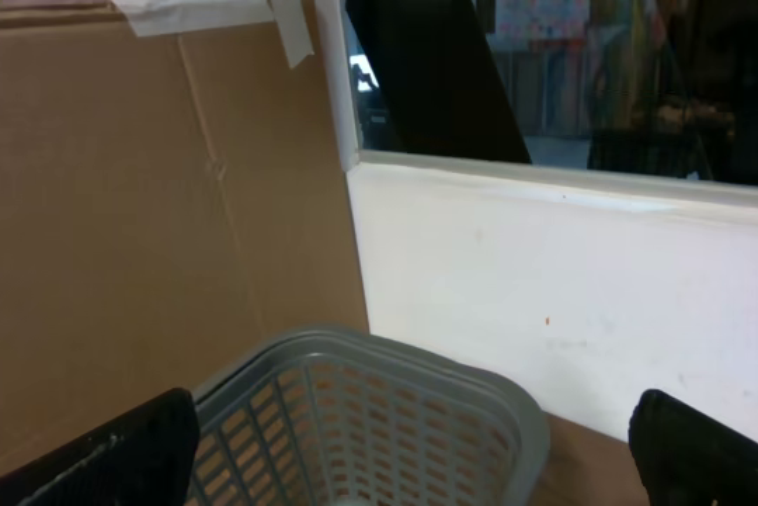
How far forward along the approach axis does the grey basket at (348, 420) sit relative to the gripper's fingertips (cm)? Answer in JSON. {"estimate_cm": 30.5}
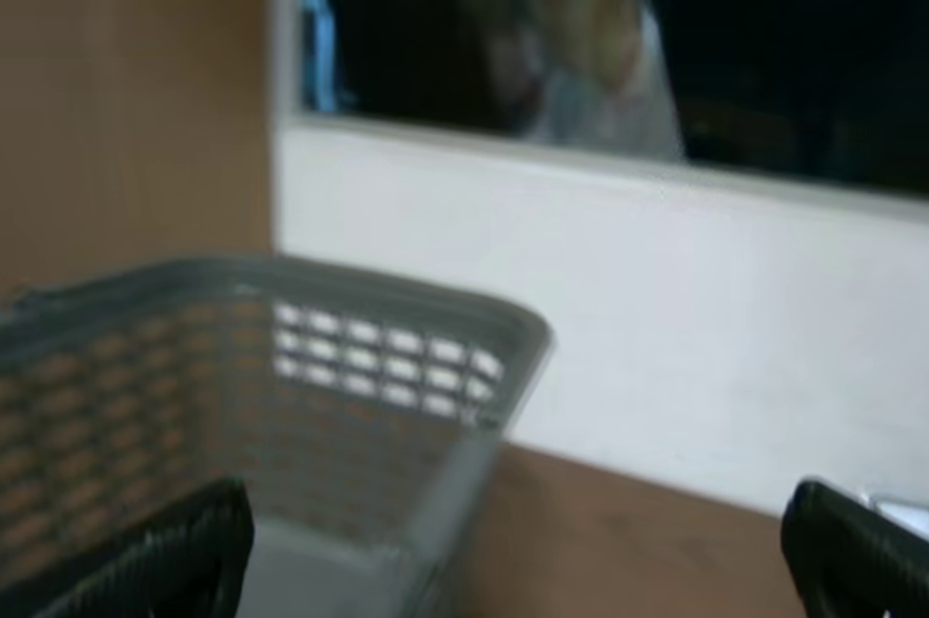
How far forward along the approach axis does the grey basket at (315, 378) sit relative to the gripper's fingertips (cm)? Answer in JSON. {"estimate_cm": 31.7}
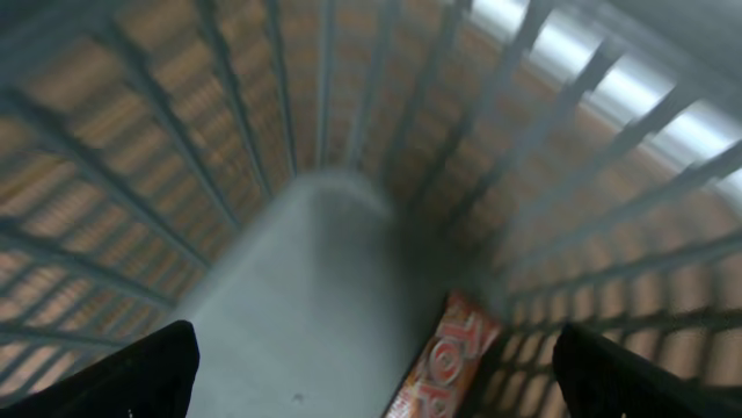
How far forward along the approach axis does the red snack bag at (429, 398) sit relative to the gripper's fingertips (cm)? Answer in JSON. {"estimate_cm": 12.0}
